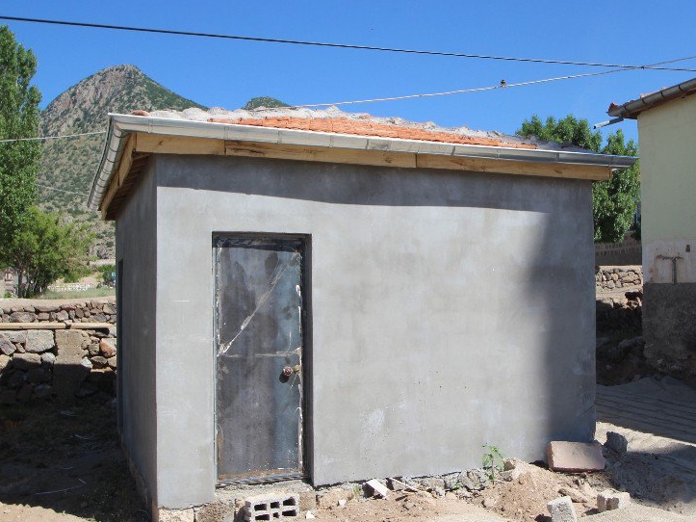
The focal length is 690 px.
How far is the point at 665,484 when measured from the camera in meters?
5.98

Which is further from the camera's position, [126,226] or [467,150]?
[126,226]

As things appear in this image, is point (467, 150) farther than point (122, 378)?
No

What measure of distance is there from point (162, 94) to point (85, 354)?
2447 inches

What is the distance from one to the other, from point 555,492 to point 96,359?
7740 mm

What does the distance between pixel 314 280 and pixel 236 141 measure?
1292 millimetres

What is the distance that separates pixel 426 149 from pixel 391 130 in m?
0.72

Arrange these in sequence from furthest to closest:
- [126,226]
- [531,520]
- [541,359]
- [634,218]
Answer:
[634,218] > [126,226] > [541,359] > [531,520]

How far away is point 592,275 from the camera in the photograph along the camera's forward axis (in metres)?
6.74

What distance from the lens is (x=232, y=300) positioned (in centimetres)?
571

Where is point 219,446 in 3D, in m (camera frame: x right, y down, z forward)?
(-1.02, 1.48, 5.60)

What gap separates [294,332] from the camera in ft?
19.3

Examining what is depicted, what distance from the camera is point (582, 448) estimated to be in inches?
252

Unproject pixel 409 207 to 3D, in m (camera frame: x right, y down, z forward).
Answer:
(0.56, -0.48, 6.19)

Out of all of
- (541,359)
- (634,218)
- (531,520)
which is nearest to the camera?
(531,520)

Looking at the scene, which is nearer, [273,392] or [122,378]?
[273,392]

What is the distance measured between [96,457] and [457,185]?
17.5 ft

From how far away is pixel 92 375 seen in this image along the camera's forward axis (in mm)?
10873

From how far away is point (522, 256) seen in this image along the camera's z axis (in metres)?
6.55

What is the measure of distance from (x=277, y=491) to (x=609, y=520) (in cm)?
263

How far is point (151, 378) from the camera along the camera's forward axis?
18.2 feet

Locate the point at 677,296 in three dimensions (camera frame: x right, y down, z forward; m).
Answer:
(5.44, 0.58, 11.06)

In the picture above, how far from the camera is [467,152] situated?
6.12m
